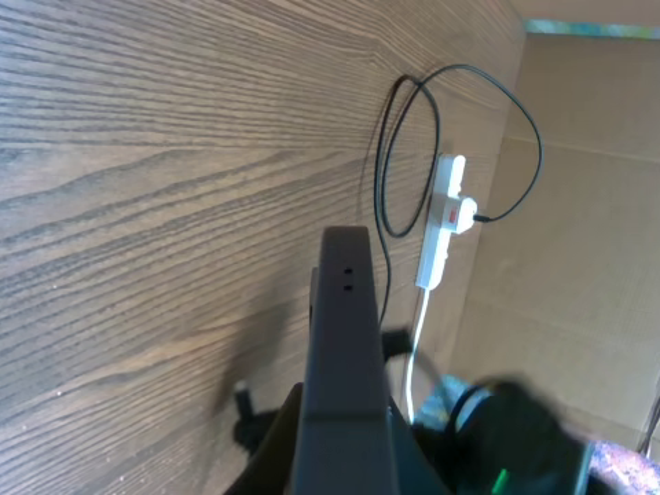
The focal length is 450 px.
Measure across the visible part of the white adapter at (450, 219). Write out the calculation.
Physical span ≈ 19.9 cm
Edge pixels: (440, 280), (462, 155)
Apparent span = sqrt((462 - 440)^2 + (280 - 155)^2) = 127 px
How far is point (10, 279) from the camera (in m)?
0.19
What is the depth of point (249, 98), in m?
0.29
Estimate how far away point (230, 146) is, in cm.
28.6
